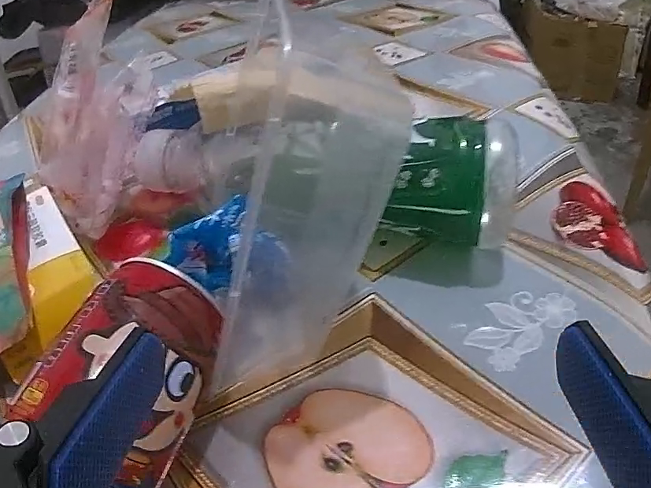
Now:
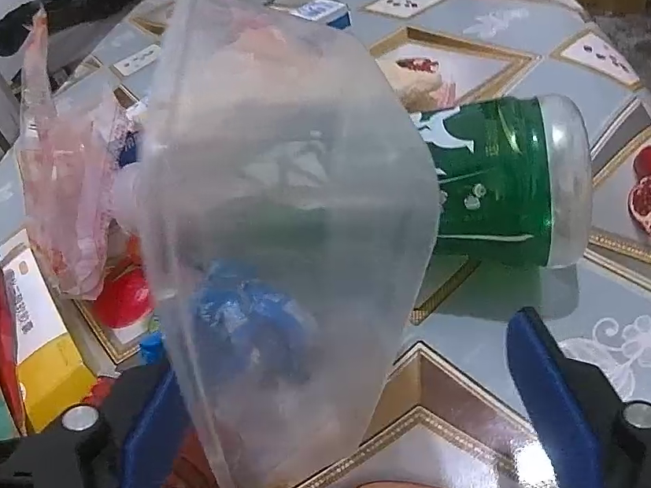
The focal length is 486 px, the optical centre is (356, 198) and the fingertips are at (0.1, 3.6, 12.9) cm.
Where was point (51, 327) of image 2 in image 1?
[64, 245]
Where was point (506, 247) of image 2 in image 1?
[447, 220]
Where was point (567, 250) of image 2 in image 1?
[494, 234]
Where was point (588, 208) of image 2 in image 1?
[512, 209]
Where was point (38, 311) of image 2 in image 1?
[52, 232]
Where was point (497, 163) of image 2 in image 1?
[449, 155]
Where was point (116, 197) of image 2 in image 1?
[139, 153]
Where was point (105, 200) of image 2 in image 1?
[130, 154]
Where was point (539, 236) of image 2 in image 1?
[472, 215]
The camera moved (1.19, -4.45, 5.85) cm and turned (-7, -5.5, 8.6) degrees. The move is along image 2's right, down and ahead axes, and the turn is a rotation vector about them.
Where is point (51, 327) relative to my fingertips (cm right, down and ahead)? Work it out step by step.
Match in image 1: (64, 245)
Lens distortion: too large to triangulate
Estimated depth ≈ 19.9 cm
Right of the camera ≈ -15.1 cm
Down from the camera ≈ 6.4 cm
From the fingertips = (right, down, depth) − fingertips = (-15.1, 6.4, 19.9) − (0.1, 3.6, 12.9) = (-15.2, 2.8, 7.0) cm
Is that point where the fingertips would close? no
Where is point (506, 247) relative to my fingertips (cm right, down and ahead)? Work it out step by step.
Match in image 1: (447, 220)
Lens distortion: small
With the camera's turn undone = (447, 220) rotated by (7, 5.5, -8.6) degrees = (494, 143)
Parallax in y = 143 − 247 = -104 px
Pixels from centre = 143 − 198 = -55 px
Depth = (focal length × move down − pixels from centre × move ahead) ÷ parallax = (486 × (-4.45) − (-55) × 5.85) ÷ (-104) = (-2162.7 − (-321.75)) ÷ (-104) = -1840.95 ÷ (-104) = 17.7 cm
Right of the camera ≈ 5.7 cm
Down from the camera ≈ 1.8 cm
From the fingertips = (right, down, depth) − fingertips = (5.7, 1.8, 17.7) − (0.1, 3.6, 12.9) = (5.6, -1.8, 4.8) cm
Is that point where the fingertips would close? no
